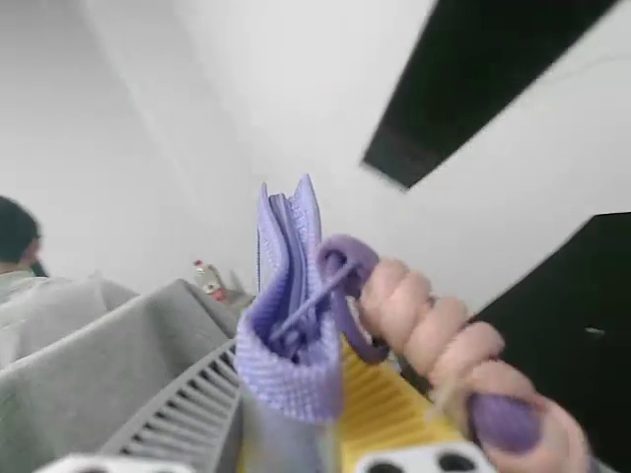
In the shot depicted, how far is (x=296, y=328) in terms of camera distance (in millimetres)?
102

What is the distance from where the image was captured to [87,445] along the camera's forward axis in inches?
21.55

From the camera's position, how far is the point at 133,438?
0.08 m

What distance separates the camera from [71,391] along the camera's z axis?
1.815 ft

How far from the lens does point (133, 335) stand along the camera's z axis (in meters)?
0.59

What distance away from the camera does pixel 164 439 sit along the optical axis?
0.08 metres

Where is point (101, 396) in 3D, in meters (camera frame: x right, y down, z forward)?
(-0.253, 0.206, 0.559)

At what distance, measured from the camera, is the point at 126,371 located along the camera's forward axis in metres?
0.57

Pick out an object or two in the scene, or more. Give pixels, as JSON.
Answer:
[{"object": "pink twisted strap", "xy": [434, 336]}]

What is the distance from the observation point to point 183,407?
0.288 feet
